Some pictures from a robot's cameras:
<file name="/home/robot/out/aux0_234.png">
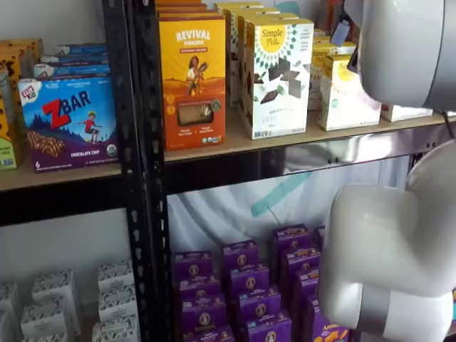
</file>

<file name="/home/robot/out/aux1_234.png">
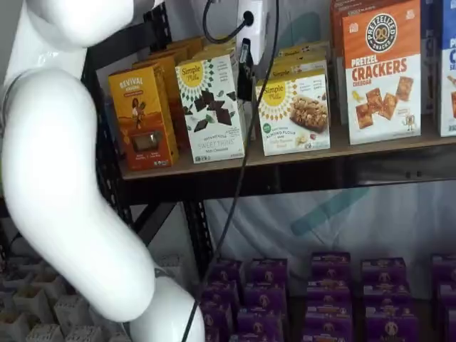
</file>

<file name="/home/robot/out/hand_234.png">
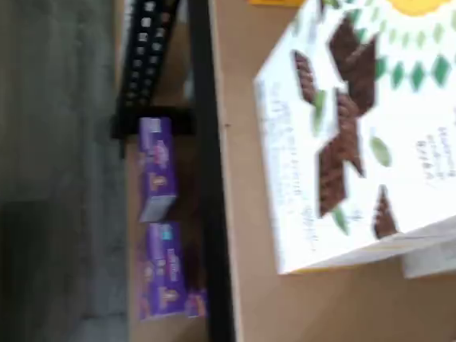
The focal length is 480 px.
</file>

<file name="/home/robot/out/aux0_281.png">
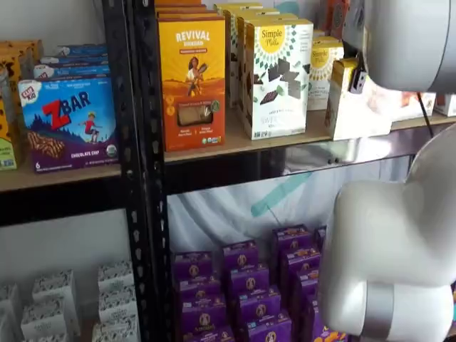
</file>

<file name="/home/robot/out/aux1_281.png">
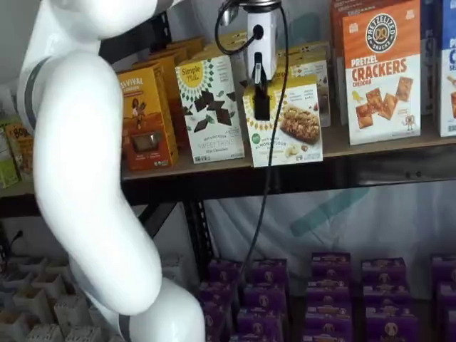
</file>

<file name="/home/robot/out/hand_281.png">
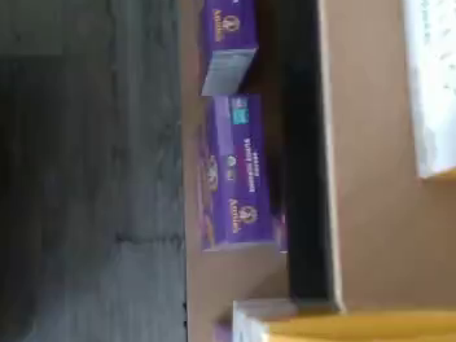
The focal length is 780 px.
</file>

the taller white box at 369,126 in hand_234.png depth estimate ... 8.3 inches
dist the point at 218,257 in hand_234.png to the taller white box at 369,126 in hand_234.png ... 6.6 inches
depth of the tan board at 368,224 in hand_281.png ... 10.4 inches
